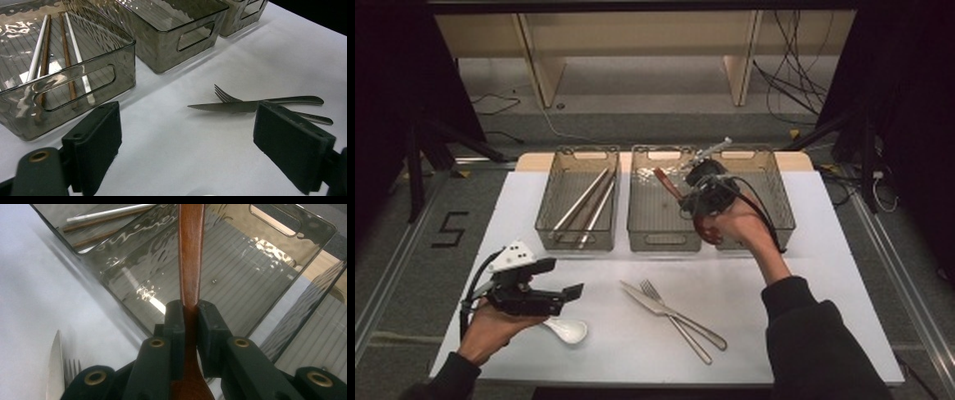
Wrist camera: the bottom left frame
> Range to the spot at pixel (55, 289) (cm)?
26.6cm
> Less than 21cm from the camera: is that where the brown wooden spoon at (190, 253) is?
yep
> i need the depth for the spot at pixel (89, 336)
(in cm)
24.1cm
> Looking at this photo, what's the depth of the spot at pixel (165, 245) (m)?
0.276m
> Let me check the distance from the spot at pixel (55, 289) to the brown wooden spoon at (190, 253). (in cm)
25.9cm
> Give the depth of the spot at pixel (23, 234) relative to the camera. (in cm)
30.3cm
